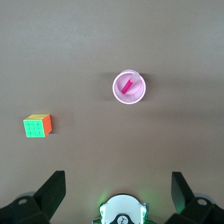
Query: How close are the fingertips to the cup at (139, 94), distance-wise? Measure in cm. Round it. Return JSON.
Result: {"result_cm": 40}
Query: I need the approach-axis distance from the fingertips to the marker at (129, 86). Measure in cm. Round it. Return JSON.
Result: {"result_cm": 38}
